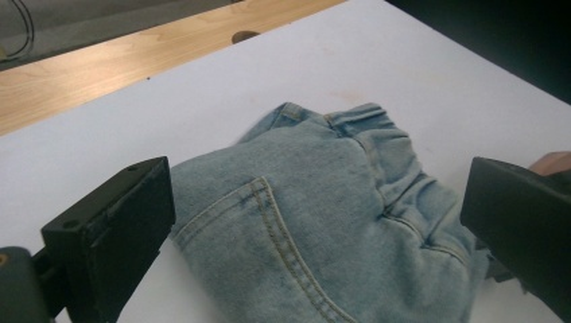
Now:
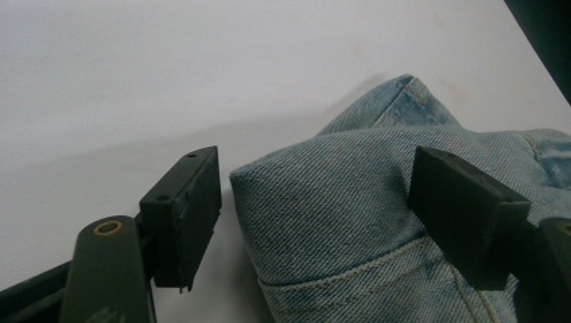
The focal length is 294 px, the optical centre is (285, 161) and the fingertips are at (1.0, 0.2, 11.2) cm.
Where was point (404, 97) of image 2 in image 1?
[281, 118]
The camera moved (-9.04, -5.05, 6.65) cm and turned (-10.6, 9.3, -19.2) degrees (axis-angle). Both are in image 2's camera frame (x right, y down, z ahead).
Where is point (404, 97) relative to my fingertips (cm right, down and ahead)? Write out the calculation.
Same point in image 1: (281, 118)
Lens distortion: small
Corrected for the turn = (281, 118) rotated by (10.6, -9.3, 19.2) degrees = (257, 53)
Shift in x = 257 − 404 = -147 px
Pixels from centre = 257 − 285 = -28 px
Depth = (focal length × move right − pixels from centre × move ahead) / shift = (294 × (-9.04) − (-28) × 6.65) / (-147) = (-2657.76 − (-186.2)) / (-147) = -2471.56 / (-147) = 16.8 cm
Right of the camera = (x − centre x) × depth / focal length = (404 − 285) × 16.8 / 294 = 6.8 cm
Down from the camera = (y − centre y) × depth / focal length = (97 − 161) × 16.8 / 294 = -3.7 cm
From the fingertips = (right, down, depth) − fingertips = (6.8, -3.7, 16.8) − (1.0, 0.2, 11.2) = (5.8, -3.9, 5.6) cm
If I closed now, would that point be between the fingertips? no
